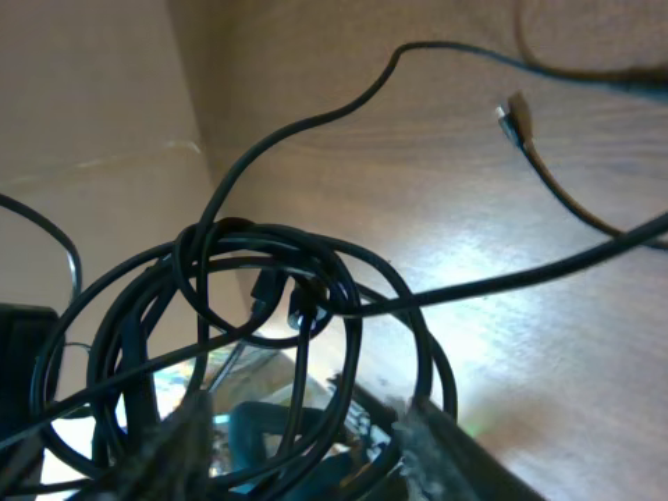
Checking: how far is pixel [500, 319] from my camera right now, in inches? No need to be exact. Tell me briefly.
Pixel [500, 319] appears at a camera distance of 14 inches.
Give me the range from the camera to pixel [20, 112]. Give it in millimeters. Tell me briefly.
In this image, the depth of pixel [20, 112] is roughly 649 millimeters.
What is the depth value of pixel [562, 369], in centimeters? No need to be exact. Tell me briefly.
Looking through the camera, pixel [562, 369] is about 32 centimeters away.
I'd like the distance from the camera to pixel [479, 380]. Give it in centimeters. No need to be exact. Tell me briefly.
The distance from the camera to pixel [479, 380] is 40 centimeters.
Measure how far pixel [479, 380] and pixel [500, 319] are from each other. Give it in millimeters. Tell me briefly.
A straight line from pixel [479, 380] to pixel [500, 319] would be 76 millimeters long.
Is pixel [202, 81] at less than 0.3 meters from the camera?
no
